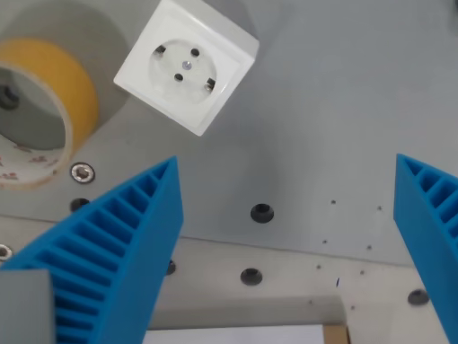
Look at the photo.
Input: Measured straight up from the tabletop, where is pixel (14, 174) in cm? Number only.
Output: 4.2
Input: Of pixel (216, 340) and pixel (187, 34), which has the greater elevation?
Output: pixel (187, 34)
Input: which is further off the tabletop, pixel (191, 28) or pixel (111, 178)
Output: pixel (191, 28)
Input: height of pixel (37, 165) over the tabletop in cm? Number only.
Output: 2.7
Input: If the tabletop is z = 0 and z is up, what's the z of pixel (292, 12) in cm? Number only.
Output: 0.0
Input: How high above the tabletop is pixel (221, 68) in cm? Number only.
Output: 4.9
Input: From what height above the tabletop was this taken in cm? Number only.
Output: 36.1
